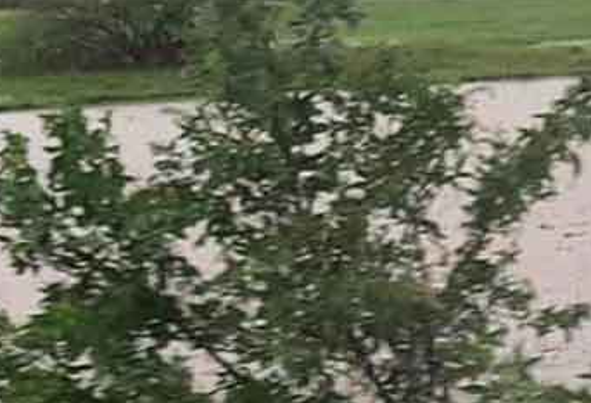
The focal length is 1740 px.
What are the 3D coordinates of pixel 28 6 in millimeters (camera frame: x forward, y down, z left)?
(44620, -4989, 6824)

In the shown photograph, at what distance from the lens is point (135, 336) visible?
18.1 ft

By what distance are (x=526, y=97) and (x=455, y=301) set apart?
79.4ft

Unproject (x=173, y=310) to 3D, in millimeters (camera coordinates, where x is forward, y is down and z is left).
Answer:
(5593, 350, 392)

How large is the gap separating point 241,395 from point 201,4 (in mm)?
1270

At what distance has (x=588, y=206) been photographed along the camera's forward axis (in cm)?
1685

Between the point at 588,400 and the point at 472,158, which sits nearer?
the point at 588,400

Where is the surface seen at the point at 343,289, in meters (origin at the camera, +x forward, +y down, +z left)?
(5.23, 0.26, -0.14)

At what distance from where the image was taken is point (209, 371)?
580 cm

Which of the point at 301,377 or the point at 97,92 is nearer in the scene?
the point at 301,377

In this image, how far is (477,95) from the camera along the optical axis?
6267mm

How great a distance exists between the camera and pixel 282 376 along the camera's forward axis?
5.35 metres

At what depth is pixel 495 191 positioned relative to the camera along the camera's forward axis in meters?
5.73

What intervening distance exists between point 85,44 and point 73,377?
122 feet

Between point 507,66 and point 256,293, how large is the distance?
31.7 meters

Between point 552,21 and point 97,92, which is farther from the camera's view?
point 552,21

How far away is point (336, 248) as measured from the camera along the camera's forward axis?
17.9 ft

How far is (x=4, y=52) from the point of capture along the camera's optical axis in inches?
1668

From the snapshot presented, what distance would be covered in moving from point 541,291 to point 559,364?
2.96 metres

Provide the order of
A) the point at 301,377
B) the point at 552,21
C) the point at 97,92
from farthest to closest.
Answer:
the point at 552,21 → the point at 97,92 → the point at 301,377

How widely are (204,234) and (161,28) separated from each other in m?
0.89

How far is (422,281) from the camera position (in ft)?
17.9

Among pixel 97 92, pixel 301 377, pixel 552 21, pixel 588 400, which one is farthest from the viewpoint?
pixel 552 21
